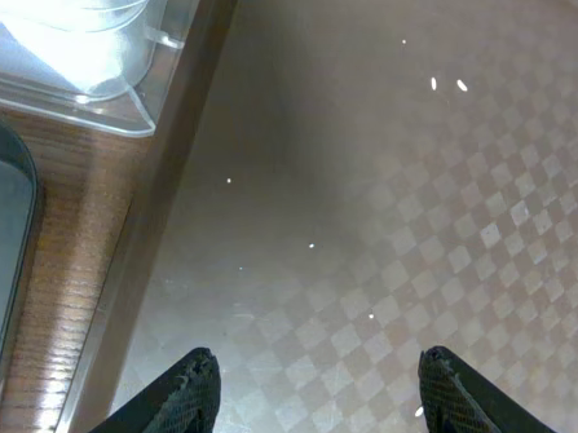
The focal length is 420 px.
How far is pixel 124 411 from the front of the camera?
6.5 centimetres

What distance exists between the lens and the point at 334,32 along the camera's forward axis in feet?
0.67

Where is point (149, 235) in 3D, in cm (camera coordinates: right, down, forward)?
(-5.6, 0.8, 17.4)

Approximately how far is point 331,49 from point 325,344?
0.14m

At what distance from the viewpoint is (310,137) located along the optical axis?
0.20 meters

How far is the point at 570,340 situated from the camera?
23.7 centimetres

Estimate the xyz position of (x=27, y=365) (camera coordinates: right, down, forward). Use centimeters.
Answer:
(-9.7, 5.5, 16.0)

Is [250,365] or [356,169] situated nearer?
[250,365]

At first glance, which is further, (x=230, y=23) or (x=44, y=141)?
(x=230, y=23)

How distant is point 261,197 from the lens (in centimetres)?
18.9

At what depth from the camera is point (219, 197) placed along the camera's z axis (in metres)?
0.18

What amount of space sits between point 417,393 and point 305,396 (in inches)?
2.34

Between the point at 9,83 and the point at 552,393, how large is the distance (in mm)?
307

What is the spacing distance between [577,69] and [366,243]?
7.28 inches

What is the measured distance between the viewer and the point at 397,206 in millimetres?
209

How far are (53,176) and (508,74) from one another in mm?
238

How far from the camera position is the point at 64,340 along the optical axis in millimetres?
164

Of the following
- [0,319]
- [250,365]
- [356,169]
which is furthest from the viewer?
[356,169]

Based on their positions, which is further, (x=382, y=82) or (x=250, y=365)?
(x=382, y=82)

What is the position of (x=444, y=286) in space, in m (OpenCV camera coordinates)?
(0.081, 0.036, 0.214)

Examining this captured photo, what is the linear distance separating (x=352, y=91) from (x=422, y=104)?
4.0cm

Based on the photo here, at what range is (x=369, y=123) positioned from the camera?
20.7cm

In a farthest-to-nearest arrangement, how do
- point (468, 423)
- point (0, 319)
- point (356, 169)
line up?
1. point (356, 169)
2. point (0, 319)
3. point (468, 423)
